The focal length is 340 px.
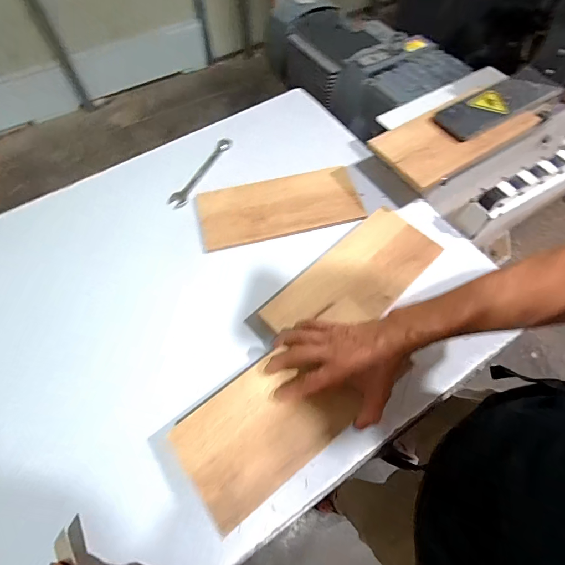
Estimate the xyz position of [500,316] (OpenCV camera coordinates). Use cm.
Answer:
(23.1, 3.5, 35.6)

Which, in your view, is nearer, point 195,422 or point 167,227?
point 195,422

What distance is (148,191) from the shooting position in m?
0.760

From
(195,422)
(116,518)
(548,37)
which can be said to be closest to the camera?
(195,422)

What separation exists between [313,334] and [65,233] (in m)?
0.598

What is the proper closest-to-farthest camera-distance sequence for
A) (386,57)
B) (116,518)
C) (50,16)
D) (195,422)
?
(195,422), (116,518), (386,57), (50,16)

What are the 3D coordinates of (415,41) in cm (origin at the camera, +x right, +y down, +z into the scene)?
(31.6, -57.0, 79.6)

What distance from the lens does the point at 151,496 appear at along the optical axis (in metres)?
0.592

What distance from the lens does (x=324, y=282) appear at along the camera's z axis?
20.65 inches

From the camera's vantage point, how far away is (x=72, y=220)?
2.346 feet

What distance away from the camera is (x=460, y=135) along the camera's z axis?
0.590m

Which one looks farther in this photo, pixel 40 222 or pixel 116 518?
pixel 40 222

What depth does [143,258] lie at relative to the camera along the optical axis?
0.786 meters

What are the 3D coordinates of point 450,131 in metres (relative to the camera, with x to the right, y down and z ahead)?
(0.298, -0.268, 0.595)

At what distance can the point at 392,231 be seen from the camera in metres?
0.571

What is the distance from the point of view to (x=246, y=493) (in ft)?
1.234

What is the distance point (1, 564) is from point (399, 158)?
825 millimetres

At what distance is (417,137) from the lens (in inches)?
23.06

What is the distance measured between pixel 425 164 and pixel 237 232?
1.111 ft

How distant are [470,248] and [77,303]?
0.789 metres

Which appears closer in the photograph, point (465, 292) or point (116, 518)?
point (465, 292)

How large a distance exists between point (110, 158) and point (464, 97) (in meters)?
2.250

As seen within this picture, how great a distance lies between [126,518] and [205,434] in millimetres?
302
